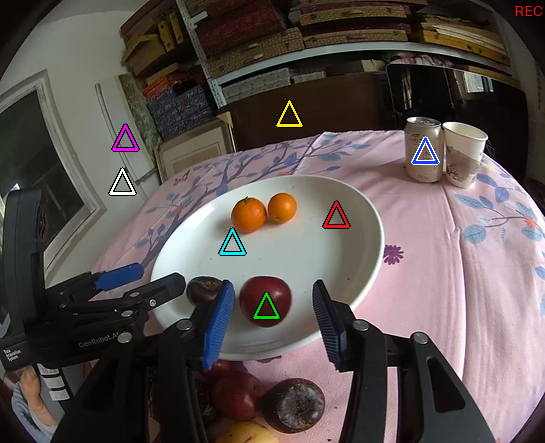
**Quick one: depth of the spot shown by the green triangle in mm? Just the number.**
136

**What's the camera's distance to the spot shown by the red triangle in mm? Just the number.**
240

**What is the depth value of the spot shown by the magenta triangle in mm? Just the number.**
1061

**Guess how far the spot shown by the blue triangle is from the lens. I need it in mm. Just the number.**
218

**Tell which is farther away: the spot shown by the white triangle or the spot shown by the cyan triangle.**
spot shown by the white triangle

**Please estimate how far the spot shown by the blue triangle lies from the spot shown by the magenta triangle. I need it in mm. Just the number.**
1583

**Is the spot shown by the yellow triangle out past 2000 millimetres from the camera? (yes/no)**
no

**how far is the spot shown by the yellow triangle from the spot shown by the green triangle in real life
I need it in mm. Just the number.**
1072

